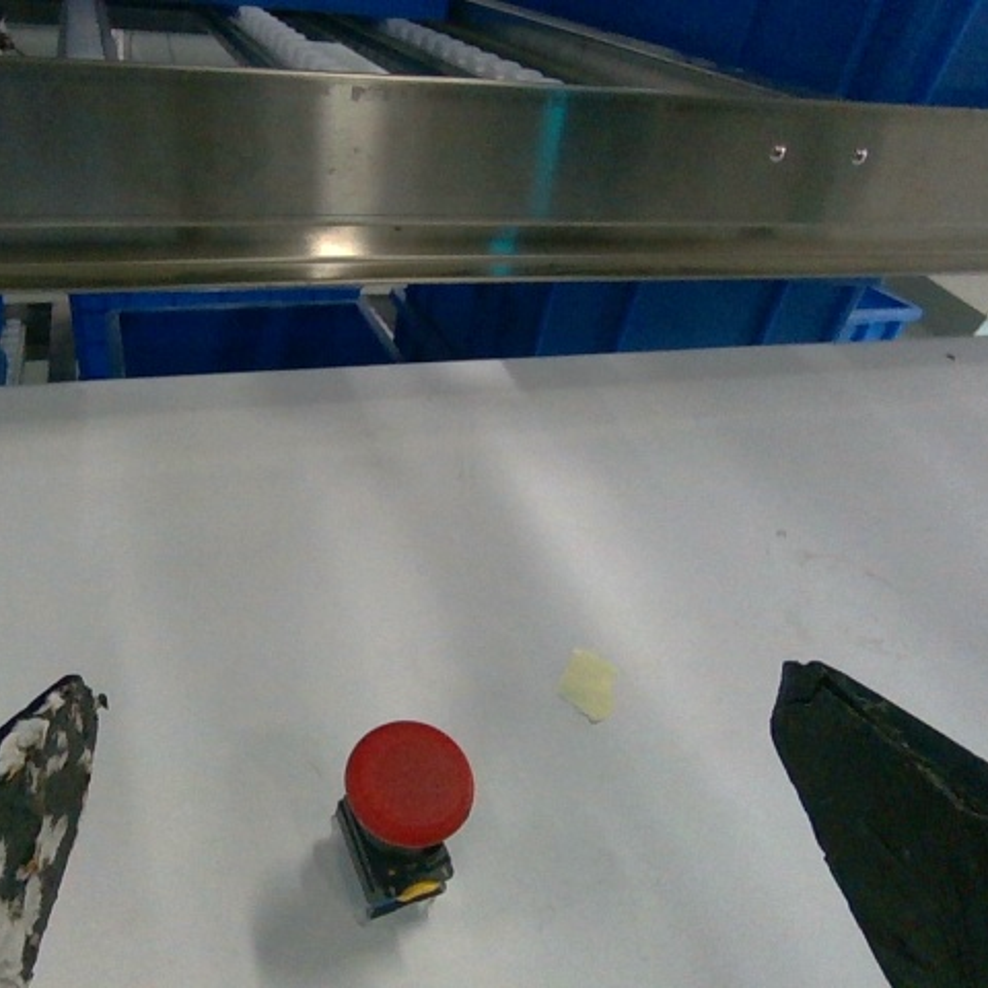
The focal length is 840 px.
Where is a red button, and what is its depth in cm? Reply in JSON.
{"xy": [406, 772], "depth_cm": 24.3}
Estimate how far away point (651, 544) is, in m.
0.435
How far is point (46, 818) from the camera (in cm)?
8.6
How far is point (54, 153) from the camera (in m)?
0.342
